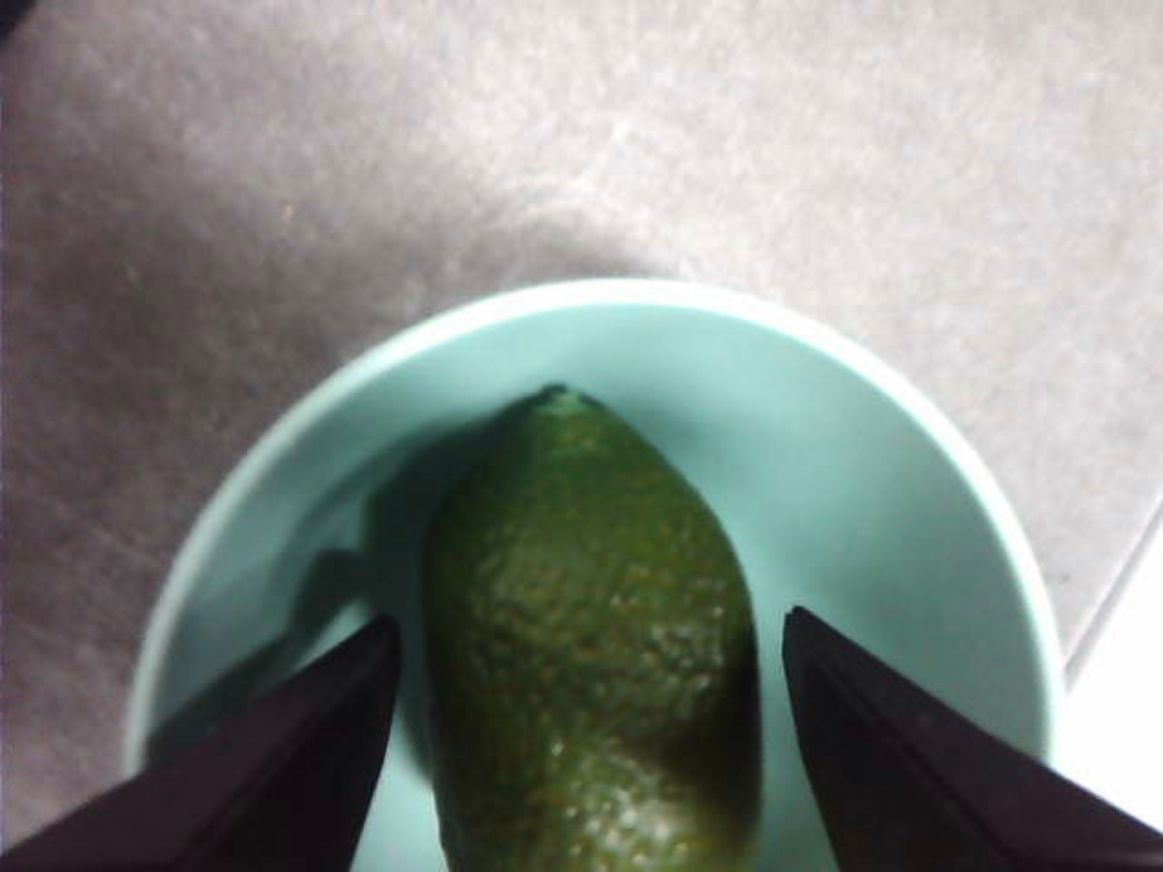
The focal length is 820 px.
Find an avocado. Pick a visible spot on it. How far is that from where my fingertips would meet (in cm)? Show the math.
Where the fingertips would meet: at (601, 635), depth ≈ 12.3 cm
Avocado: at (591, 627), depth ≈ 10.2 cm
Ahead = object depth - fingertip depth = 10.2 - 12.3 = -2.1 cm
Right of the fingertips ≈ -0.1 cm
Down from the fingertips ≈ -0.6 cm
Straight-line distance = sqrt(ahead^2 + right^2 + down^2) = sqrt((-2.1)^2 + (-0.1)^2 + (-0.6)^2) = 2.2 cm
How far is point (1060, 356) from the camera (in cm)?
18.5
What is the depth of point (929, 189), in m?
0.181
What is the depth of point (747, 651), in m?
0.111
